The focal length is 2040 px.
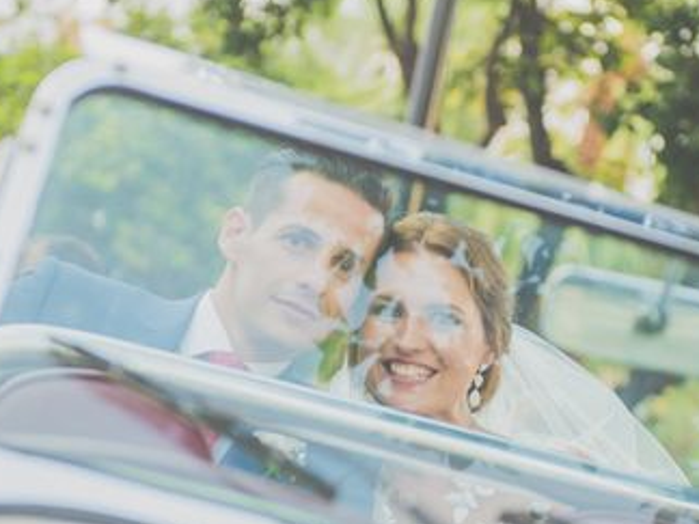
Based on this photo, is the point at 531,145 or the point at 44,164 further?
the point at 531,145

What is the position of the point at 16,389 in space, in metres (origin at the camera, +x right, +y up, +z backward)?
(-0.43, -0.16, -2.63)

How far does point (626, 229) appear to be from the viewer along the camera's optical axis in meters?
3.02

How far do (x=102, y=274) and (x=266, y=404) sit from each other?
1.44 feet

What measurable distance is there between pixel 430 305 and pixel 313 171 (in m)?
0.45

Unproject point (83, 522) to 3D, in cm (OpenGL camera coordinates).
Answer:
(-31, -31, -239)

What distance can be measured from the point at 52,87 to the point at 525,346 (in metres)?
1.12

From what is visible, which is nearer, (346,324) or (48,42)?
(346,324)

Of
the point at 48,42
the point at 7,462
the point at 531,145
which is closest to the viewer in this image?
the point at 7,462

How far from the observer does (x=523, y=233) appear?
3.13m

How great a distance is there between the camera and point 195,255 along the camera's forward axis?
10.3ft

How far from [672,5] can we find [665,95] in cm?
162

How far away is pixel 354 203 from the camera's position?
316cm

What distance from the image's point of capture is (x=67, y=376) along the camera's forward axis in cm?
266

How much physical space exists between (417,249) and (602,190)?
38 cm

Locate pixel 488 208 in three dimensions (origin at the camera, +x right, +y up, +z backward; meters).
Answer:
(0.21, 0.08, -3.05)

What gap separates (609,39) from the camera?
16.4m

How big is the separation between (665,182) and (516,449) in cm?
1063

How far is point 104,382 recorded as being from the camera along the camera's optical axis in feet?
8.70

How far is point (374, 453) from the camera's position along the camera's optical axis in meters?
2.97

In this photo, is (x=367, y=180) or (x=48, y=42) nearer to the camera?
(x=367, y=180)

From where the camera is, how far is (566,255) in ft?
10.2

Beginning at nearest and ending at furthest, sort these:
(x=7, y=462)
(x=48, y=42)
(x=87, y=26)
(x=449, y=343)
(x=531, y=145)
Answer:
(x=7, y=462) → (x=87, y=26) → (x=449, y=343) → (x=531, y=145) → (x=48, y=42)
